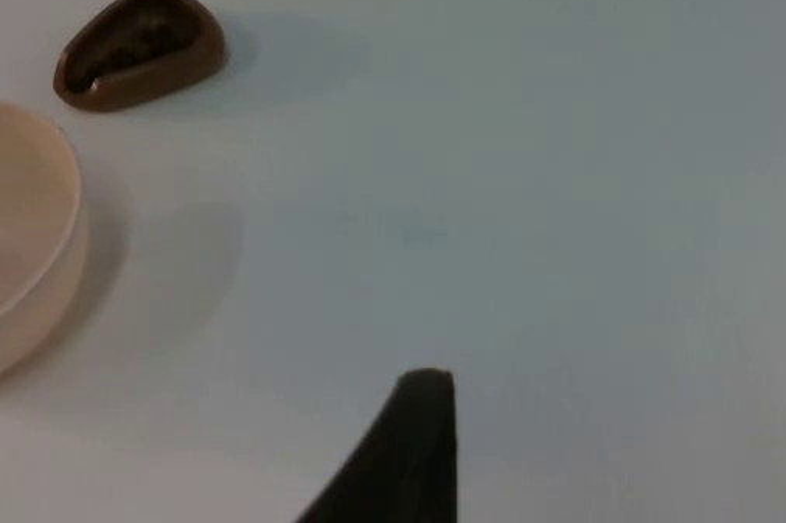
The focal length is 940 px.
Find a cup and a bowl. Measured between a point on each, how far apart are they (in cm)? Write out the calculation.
Cup: at (142, 50), depth ≈ 52.9 cm
Bowl: at (31, 245), depth ≈ 46.9 cm
Offset in the image plane ≈ 10.9 cm
Depth offset = 52.9 - 46.9 = 6.0 cm
Total distance = √(offset in the image plane² + depth offset²) = √(10.9² + 6.0²) = 12.4 cm
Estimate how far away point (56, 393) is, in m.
0.419
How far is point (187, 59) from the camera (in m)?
0.527
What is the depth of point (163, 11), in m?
0.537
